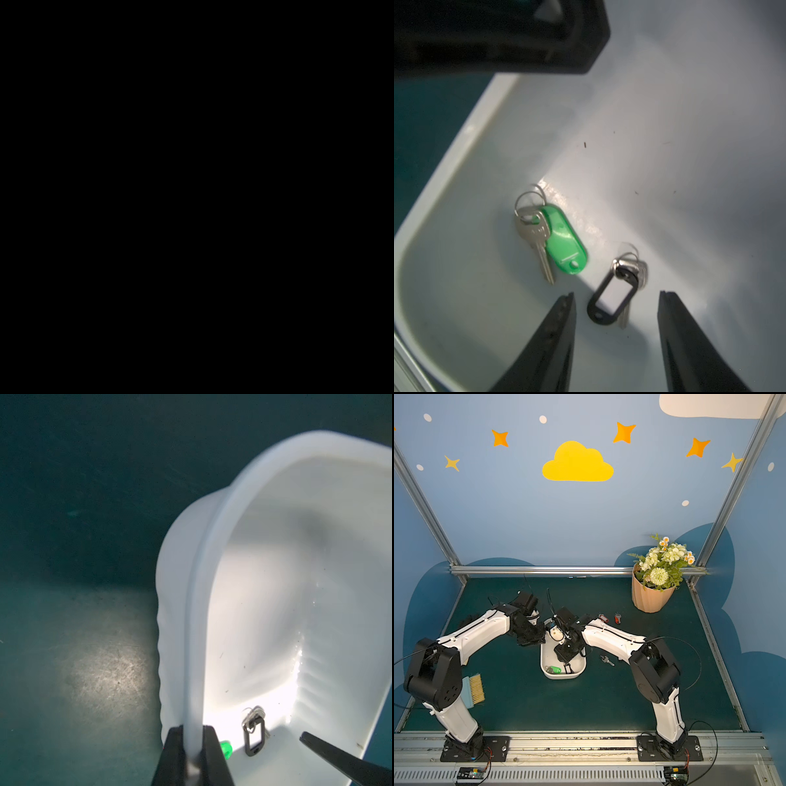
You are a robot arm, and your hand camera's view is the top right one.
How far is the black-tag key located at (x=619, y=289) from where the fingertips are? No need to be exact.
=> 6 cm
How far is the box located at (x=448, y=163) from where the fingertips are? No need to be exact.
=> 9 cm
